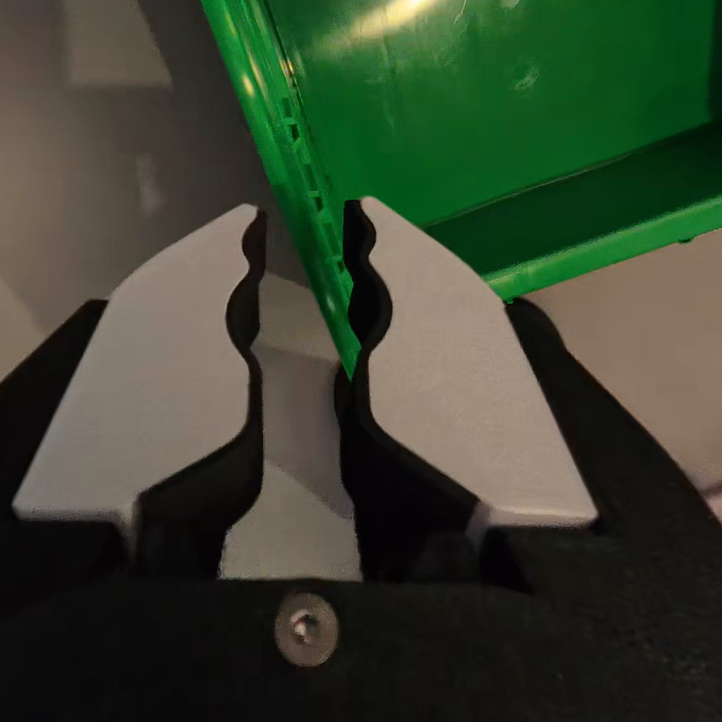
Distance to the surface at (182, 226) exceeds distance to the surface at (577, 524) by how much in m? Number only. 0.16
How far is the surface at (59, 318) from me, looking through this camera in m? Number only. 0.25
I want to know how far the surface at (156, 302) is from the camera. Give it in m. Number only. 0.09
